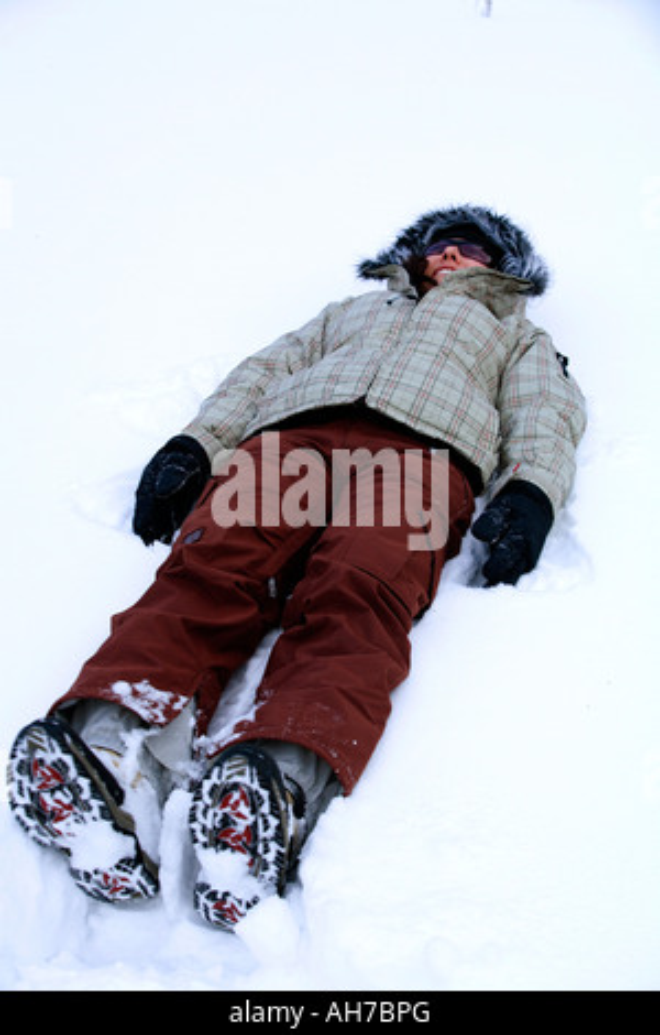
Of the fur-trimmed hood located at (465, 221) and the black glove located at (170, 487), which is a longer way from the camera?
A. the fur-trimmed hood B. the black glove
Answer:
A
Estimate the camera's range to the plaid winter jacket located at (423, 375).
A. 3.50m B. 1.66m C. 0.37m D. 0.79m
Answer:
B
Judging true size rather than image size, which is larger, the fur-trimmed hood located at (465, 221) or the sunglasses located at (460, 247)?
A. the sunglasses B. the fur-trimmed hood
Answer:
B
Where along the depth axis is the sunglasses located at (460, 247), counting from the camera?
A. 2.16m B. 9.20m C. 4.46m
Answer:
A
